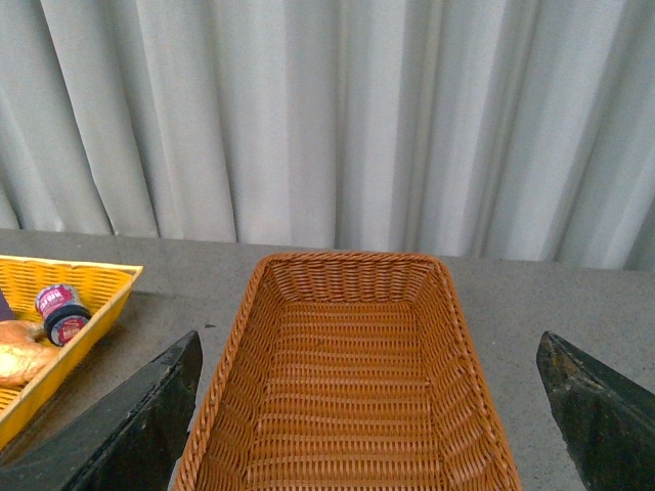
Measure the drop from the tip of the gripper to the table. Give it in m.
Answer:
roughly 0.276 m
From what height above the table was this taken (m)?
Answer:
roughly 0.346 m
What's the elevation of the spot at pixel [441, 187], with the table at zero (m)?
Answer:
roughly 0.111 m
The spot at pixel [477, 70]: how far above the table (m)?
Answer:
roughly 0.287 m
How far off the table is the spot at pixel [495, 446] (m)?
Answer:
roughly 0.067 m
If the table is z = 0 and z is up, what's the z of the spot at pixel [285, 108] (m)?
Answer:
roughly 0.233 m
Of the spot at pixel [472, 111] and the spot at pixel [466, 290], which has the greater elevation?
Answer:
the spot at pixel [472, 111]
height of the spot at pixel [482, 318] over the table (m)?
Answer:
roughly 0.000 m
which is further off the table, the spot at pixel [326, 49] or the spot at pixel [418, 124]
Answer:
the spot at pixel [326, 49]
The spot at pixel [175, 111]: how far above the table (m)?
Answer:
roughly 0.230 m
